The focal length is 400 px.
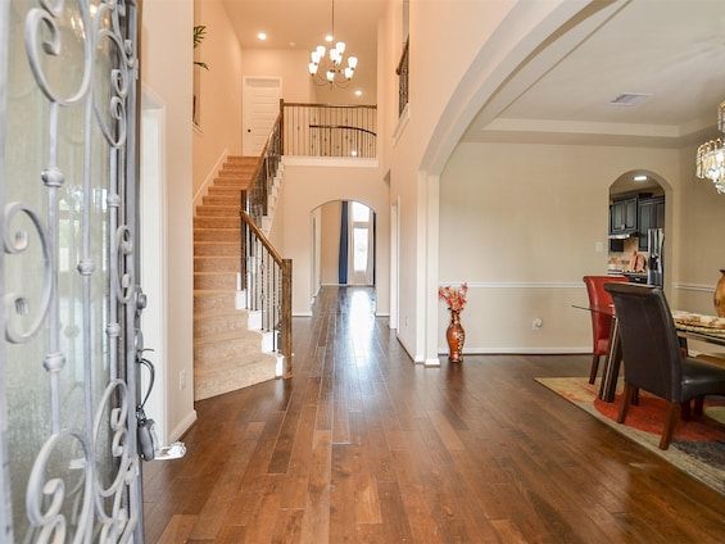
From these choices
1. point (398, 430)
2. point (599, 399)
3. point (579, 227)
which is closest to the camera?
point (398, 430)

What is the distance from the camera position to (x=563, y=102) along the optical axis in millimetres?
4008

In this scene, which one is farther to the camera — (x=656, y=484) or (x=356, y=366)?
(x=356, y=366)

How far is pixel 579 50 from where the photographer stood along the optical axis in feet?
9.83

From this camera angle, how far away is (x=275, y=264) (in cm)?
433

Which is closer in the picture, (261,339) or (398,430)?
(398,430)

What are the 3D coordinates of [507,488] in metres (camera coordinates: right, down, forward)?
(0.77, 1.15, 2.12)

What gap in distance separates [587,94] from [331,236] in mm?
10551

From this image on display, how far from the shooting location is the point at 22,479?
31.1 inches

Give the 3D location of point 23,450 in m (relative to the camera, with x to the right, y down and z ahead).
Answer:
(-0.69, 0.36, 0.80)

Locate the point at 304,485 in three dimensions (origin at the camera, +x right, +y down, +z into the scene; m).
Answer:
(-0.31, 1.13, 2.10)

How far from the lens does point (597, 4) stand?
2.03m

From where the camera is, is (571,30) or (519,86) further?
(519,86)

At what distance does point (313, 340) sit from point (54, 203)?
16.3ft

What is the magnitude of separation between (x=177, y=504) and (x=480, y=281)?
4.07m

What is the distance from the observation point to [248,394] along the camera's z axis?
3.48 meters

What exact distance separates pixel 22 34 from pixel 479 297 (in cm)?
485

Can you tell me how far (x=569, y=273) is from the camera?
5136mm

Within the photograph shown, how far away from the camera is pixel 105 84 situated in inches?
41.6

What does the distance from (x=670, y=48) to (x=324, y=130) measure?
755 centimetres

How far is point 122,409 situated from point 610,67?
13.2 feet

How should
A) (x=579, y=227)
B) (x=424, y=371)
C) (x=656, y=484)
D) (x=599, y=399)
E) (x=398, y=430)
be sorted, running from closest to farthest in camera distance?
(x=656, y=484), (x=398, y=430), (x=599, y=399), (x=424, y=371), (x=579, y=227)

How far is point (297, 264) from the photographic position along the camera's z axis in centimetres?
776
